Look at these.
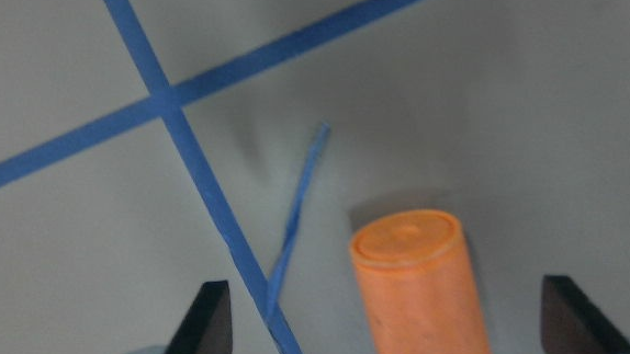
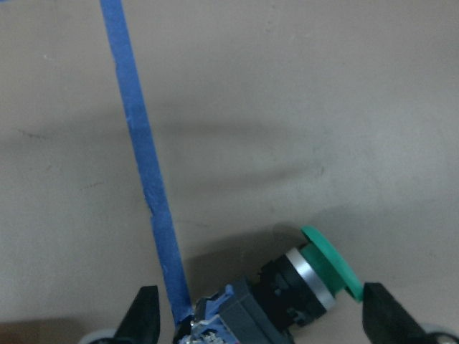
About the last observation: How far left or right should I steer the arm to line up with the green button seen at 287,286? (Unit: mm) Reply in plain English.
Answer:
12 millimeters to the right to line up with the green button seen at 287,286.
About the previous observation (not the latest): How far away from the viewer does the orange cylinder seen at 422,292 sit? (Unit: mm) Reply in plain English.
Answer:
185 millimeters.
